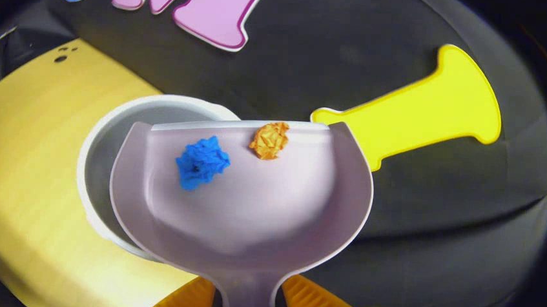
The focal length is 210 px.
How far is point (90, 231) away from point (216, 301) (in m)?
0.389

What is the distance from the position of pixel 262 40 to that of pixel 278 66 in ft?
0.166

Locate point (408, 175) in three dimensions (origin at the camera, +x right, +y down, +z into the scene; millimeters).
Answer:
(247, 35, 318)

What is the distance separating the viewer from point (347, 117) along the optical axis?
0.996 feet

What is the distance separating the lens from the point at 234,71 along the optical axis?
33.0 cm

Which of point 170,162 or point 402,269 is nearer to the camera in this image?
point 170,162

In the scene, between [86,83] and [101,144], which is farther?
[86,83]

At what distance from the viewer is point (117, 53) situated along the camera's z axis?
1.396ft

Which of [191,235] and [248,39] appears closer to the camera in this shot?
[191,235]

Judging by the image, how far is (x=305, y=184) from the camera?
0.177m

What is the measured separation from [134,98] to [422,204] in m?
0.784

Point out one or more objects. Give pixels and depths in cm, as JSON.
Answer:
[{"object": "bin", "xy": [104, 135], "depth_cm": 19.9}]

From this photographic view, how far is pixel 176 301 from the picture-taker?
0.071 m

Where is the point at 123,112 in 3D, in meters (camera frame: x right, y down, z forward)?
(-0.187, -0.067, 0.209)

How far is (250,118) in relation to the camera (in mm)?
412

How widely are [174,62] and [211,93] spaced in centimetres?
12.0

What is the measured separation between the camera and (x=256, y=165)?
180mm

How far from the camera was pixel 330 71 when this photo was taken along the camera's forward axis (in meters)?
0.260
